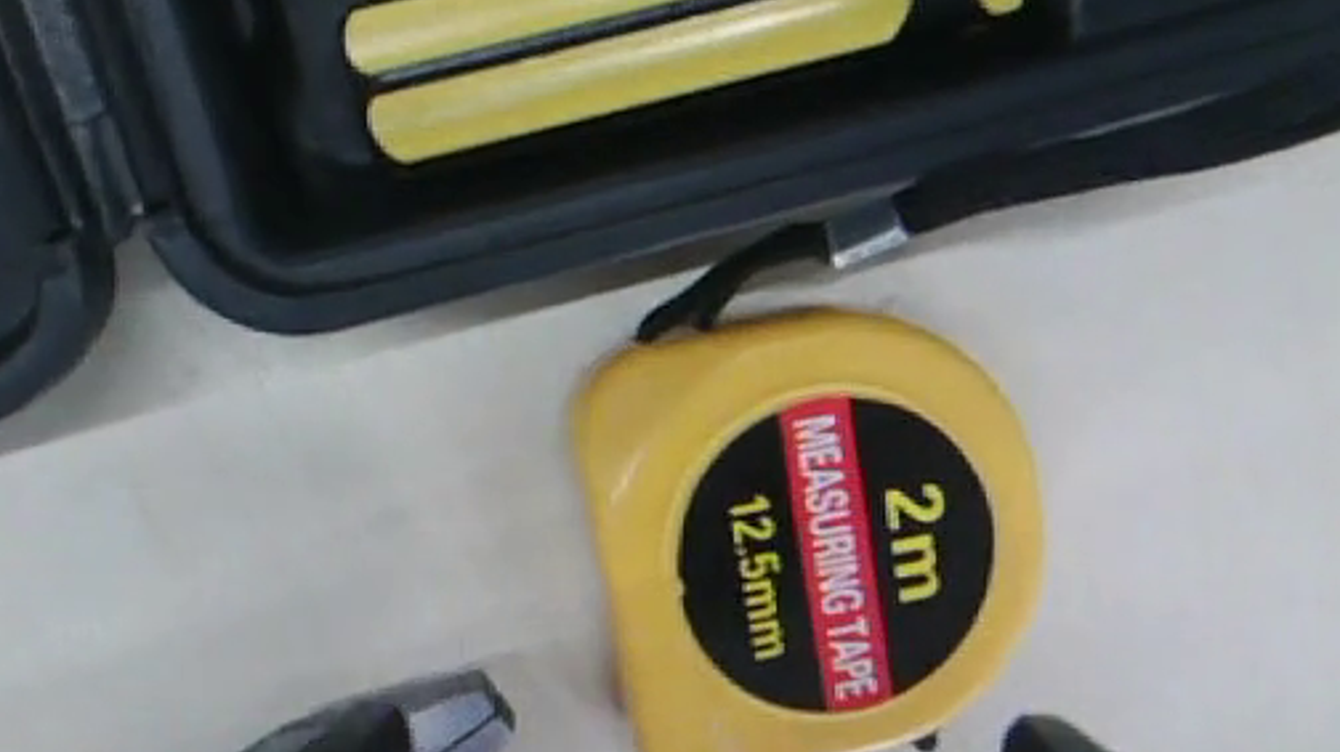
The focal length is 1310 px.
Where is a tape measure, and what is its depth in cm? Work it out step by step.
Location: (814, 503)
Opposite edges: (604, 574), (1039, 521)
Span in the image = sqrt((1039 - 604)**2 + (574 - 521)**2) = 438 px
Actual span ~ 5.6 cm
Distance from the camera = focal length * actual span / span in the image = 1310 * 5.6 / 438 = 16.7 cm
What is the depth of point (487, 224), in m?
0.145
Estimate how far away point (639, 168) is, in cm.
14.8
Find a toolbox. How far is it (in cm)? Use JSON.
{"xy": [346, 104], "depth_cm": 14.5}
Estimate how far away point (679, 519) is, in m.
0.159
